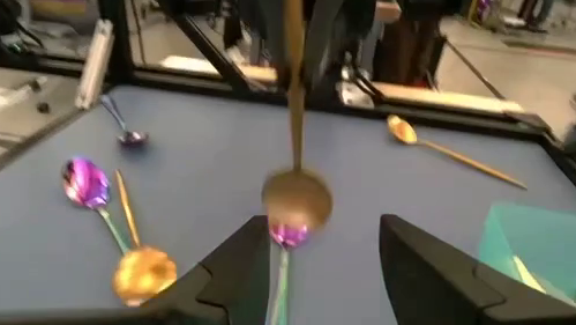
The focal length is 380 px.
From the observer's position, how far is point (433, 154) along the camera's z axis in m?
0.550

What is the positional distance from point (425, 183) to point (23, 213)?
458 mm

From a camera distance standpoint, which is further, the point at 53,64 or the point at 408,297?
the point at 53,64

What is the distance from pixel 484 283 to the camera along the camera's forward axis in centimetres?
6.6

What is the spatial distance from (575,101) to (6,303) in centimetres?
385.5

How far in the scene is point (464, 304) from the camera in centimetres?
6.4

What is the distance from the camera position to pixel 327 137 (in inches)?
22.43

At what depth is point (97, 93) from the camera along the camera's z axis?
2.013 feet

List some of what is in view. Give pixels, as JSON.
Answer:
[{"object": "copper-gold spoon", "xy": [297, 200]}]

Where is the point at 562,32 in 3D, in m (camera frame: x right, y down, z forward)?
(3.365, -1.581, 4.615)

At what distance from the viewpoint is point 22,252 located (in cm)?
33.2

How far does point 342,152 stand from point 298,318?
0.928 feet

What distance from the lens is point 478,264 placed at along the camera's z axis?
74 millimetres

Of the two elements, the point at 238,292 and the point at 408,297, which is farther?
the point at 408,297

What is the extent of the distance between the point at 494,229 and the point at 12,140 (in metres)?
2.277

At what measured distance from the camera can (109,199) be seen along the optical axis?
40.5cm

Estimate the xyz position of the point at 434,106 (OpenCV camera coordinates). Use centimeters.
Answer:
(26.1, -9.8, 67.1)

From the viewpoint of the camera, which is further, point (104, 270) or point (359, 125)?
point (359, 125)
